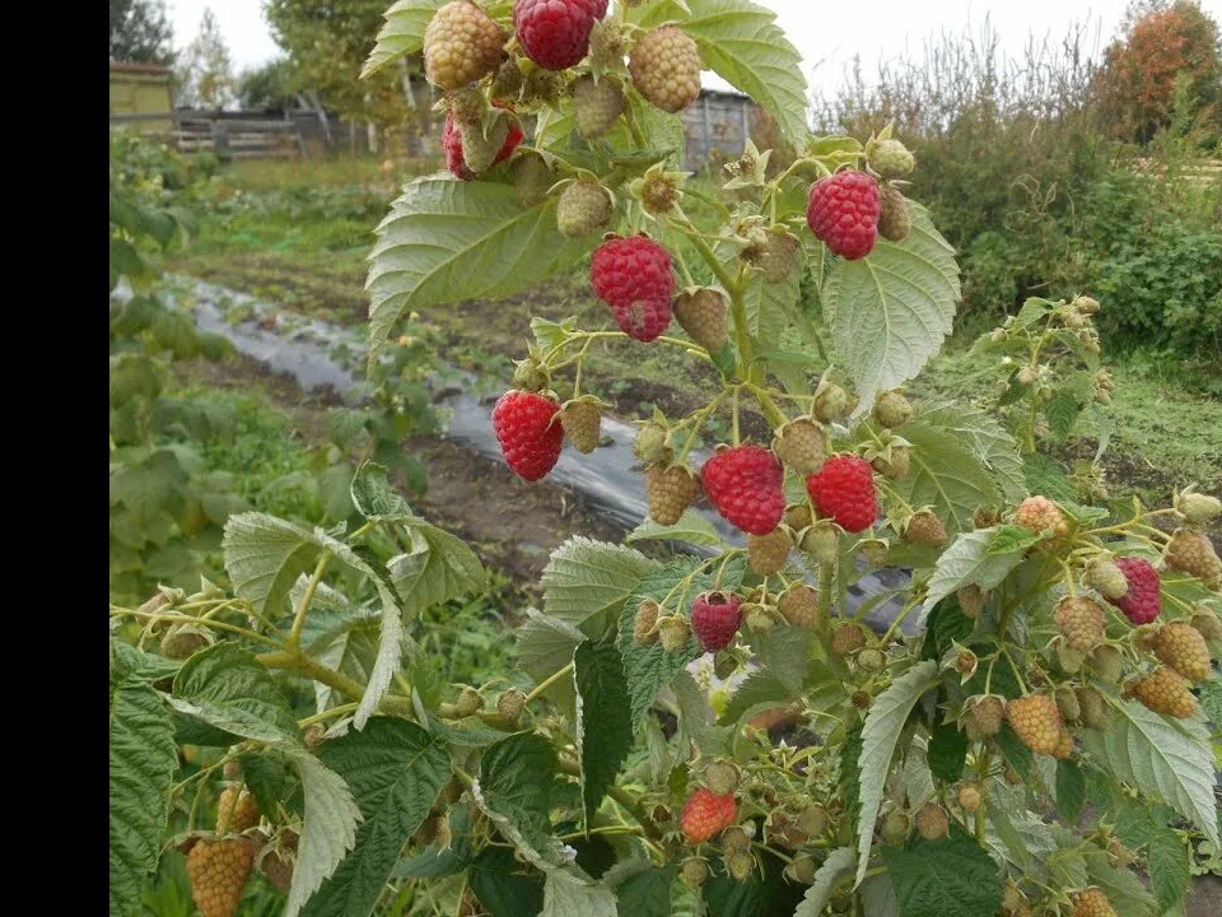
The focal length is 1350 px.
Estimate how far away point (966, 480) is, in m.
0.505
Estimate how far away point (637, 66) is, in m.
0.381
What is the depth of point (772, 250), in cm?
41.1
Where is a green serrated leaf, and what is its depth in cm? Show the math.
Pixel: (136, 781)
Edges: (133, 650), (133, 915)
Span in the image = 915 - 650 = 265 px
Real span ~ 7.0 cm
Distance from the camera = focal length * real span / span in the image = 1350 * 7.0 / 265 = 35.7 cm
